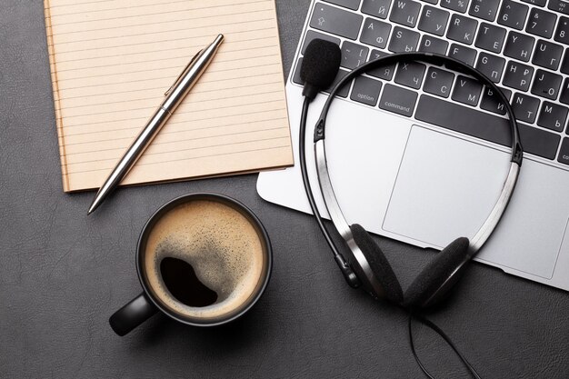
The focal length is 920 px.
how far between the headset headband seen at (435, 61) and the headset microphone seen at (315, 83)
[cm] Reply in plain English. I get 7.9 centimeters.
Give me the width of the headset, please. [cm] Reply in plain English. 13.3 centimeters or so.
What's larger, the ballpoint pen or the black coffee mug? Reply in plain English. The bigger one is the ballpoint pen.
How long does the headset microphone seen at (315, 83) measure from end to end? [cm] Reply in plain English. Maybe 15.7 centimeters.
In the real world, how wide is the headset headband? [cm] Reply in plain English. About 12.9 centimeters across.
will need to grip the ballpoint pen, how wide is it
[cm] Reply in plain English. 0.8 centimeters
